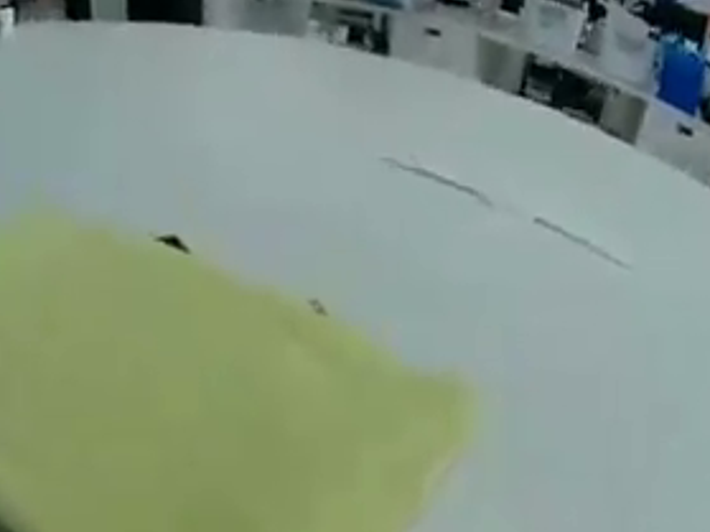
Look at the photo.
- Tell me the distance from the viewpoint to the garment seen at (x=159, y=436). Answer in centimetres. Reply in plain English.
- The z-distance from the camera to the garment seen at (x=159, y=436) is 24.2 cm.
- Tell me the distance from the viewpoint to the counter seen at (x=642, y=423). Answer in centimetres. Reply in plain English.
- The z-distance from the camera to the counter seen at (x=642, y=423) is 31.8 cm.
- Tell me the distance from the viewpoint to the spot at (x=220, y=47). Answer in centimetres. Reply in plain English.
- The z-distance from the camera to the spot at (x=220, y=47) is 106.1 cm.
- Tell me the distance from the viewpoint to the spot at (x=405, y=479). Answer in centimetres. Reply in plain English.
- The z-distance from the camera to the spot at (x=405, y=479) is 24.5 cm.
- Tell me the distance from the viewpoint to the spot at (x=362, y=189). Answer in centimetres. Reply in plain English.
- The z-distance from the camera to the spot at (x=362, y=189) is 52.4 cm.
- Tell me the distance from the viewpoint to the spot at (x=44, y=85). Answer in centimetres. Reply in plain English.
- The z-distance from the camera to the spot at (x=44, y=85) is 77.3 cm.
